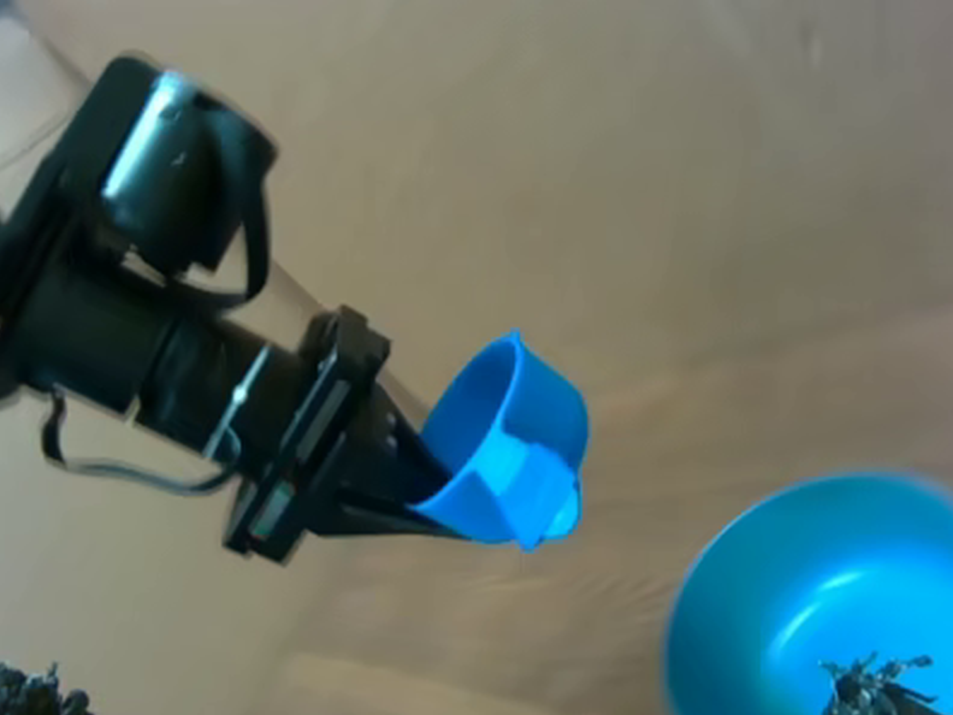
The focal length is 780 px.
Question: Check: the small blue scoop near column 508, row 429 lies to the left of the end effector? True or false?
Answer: False

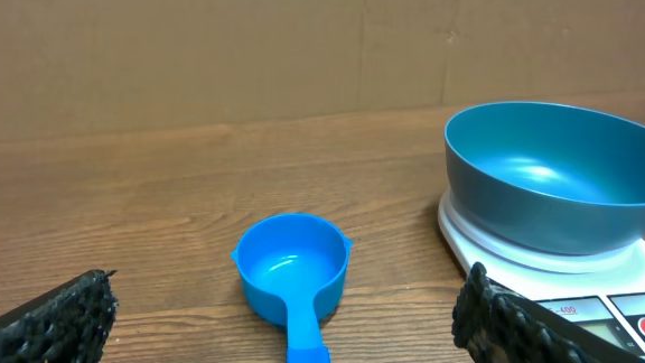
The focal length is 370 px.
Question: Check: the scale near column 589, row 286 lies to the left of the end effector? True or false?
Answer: False

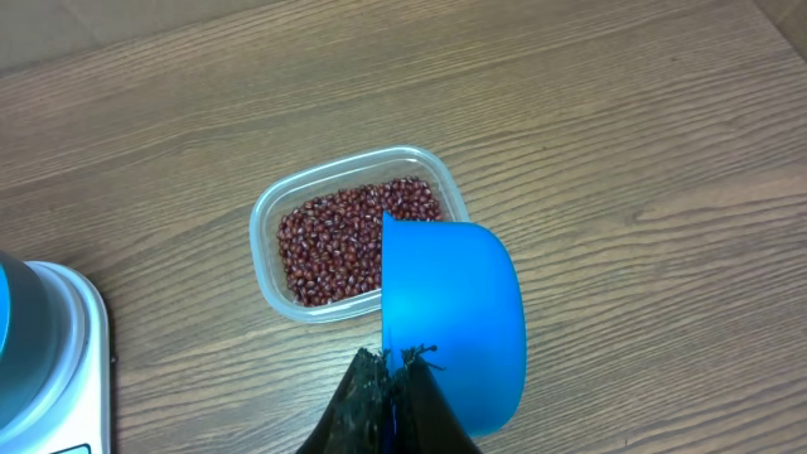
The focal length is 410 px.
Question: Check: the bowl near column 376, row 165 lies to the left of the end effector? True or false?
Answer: True

